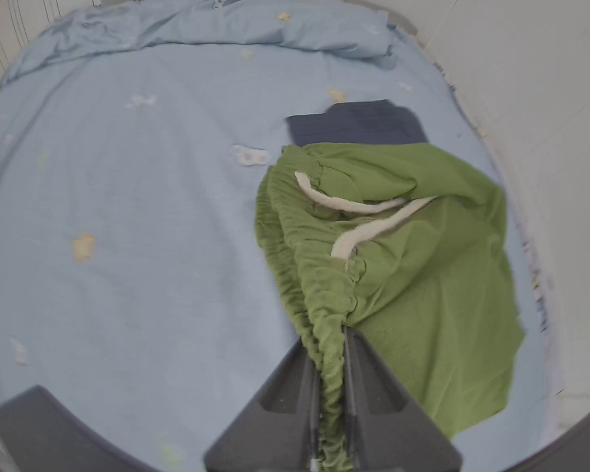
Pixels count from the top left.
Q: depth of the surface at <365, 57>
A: 38.9 cm
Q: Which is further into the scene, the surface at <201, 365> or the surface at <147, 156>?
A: The surface at <147, 156>
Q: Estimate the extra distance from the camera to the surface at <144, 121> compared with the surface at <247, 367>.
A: 7.6 cm
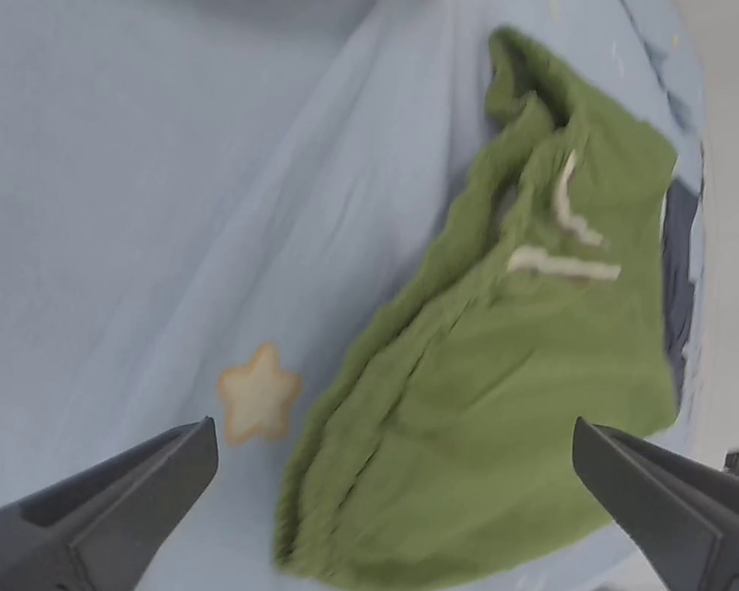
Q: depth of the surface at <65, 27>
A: 9.1 cm
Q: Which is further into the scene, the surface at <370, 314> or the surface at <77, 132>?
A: The surface at <370, 314>
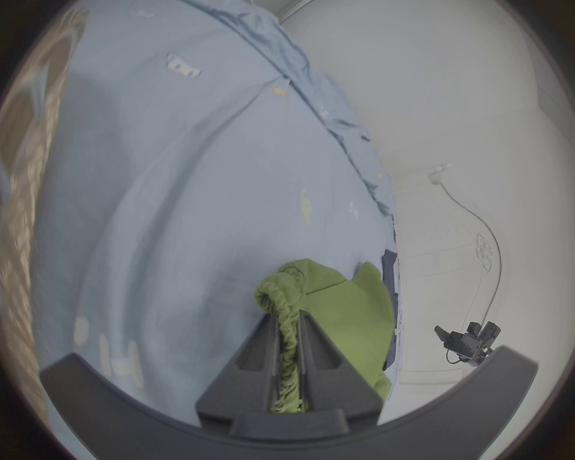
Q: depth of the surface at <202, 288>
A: 9.0 cm
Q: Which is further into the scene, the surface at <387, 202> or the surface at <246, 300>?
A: The surface at <387, 202>
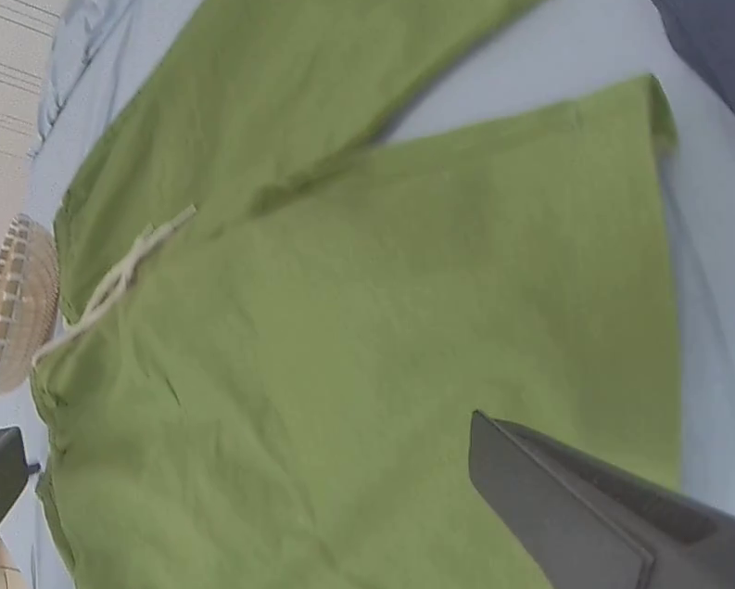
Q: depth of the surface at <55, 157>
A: 84.2 cm
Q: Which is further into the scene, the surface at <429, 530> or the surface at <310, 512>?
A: The surface at <310, 512>
